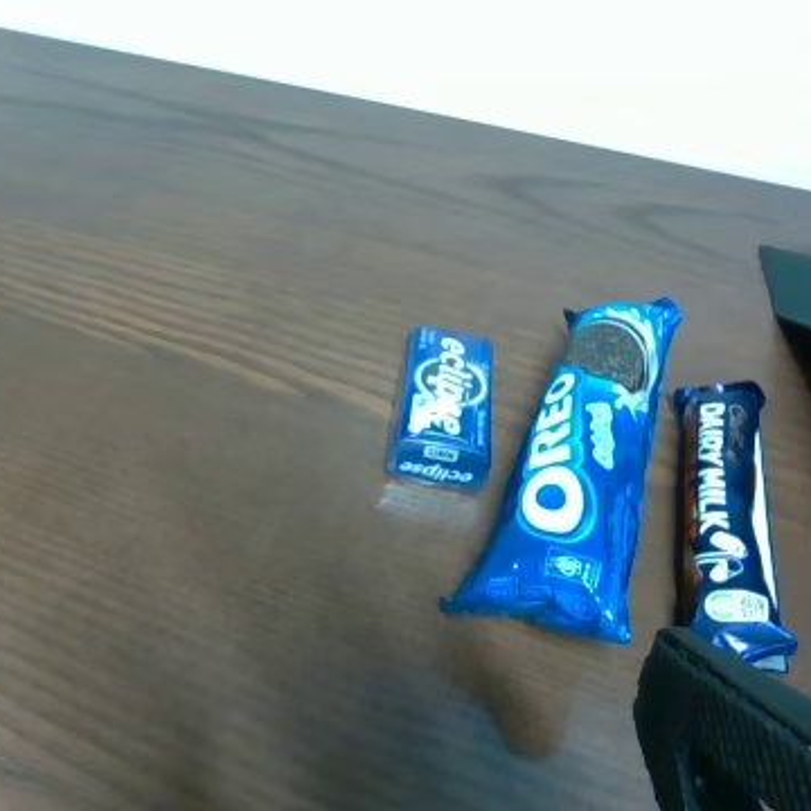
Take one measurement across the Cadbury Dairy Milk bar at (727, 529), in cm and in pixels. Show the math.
Physical size ≈ 3.2 cm
Edge pixels: (683, 536), (768, 524)
Size in the image = √((768 - 683)² + (536 - 524)²) = 86 px
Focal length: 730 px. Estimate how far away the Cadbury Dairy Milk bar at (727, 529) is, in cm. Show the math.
Depth = focal length × physical size / size in the image = 730 × 3.2 / 86 = 27.2 cm
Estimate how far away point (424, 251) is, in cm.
43.0
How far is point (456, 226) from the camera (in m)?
0.455
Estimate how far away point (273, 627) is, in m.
0.251
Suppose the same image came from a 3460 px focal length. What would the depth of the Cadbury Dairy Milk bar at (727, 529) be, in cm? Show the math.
Depth = focal length × physical size / size in the image = 3460 × 3.2 / 86 = 128.7 cm
